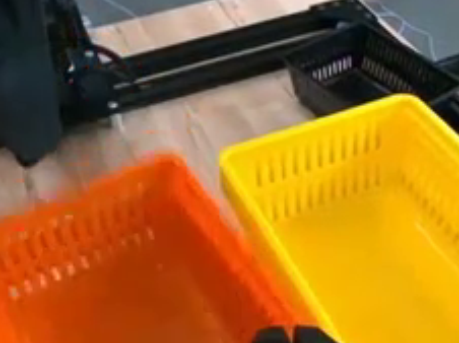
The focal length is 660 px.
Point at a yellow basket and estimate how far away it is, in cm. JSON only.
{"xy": [429, 266], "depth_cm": 35.0}
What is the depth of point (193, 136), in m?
0.682
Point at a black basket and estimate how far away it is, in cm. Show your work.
Pixel: (352, 67)
Opposite edges: (292, 73), (433, 62)
Span in pixels = √((433 − 292)² + (73 − 62)²) = 141 px
Actual span ≈ 14.6 cm
Depth = focal length × actual span ÷ span in pixels = 660 × 14.6 ÷ 141 = 68.3 cm
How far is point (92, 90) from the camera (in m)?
0.679
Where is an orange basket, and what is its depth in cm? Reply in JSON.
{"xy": [112, 293], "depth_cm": 36.2}
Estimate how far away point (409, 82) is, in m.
0.698
